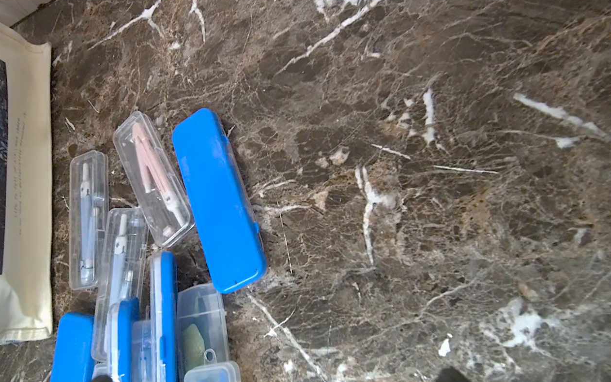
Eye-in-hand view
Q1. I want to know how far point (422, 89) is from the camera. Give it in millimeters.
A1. 259 millimeters

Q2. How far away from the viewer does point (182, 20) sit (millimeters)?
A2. 352 millimeters

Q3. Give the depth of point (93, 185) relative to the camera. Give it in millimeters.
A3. 335 millimeters

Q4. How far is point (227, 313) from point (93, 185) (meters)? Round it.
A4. 0.21 meters

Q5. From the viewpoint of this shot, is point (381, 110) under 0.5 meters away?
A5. Yes

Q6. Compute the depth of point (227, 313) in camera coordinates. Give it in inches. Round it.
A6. 11 inches

